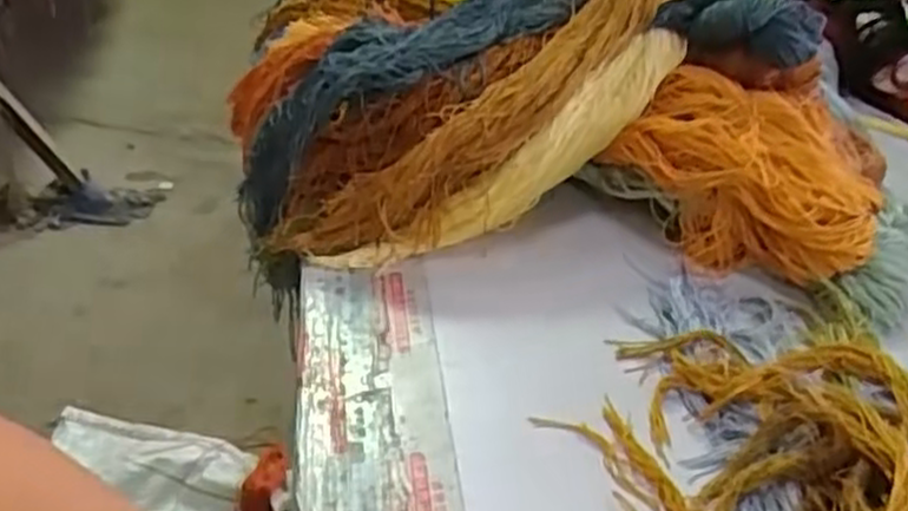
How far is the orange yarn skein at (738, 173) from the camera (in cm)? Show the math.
Edges: (668, 75), (860, 265)
Physical size ≈ 20.4 cm
Size in pixels = √((860 − 668)² + (265 − 75)²) = 270 px
Focal length ≈ 870 px
Distance = focal length × physical size / size in pixels = 870 × 20.4 / 270 = 65.7 cm
